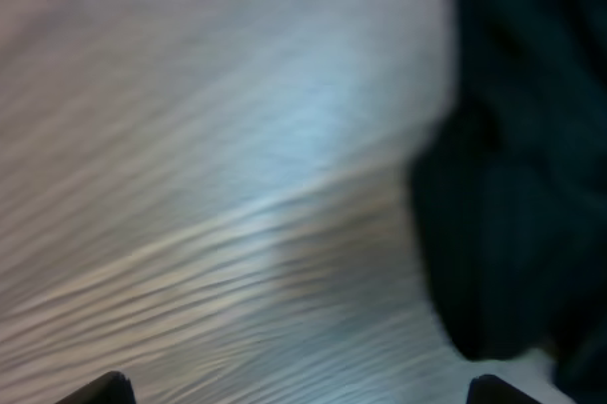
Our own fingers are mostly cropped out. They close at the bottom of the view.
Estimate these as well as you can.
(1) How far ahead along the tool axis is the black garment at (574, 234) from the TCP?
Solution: Roughly 10.2 centimeters
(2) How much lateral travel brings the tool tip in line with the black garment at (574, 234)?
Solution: Right 12.0 centimeters
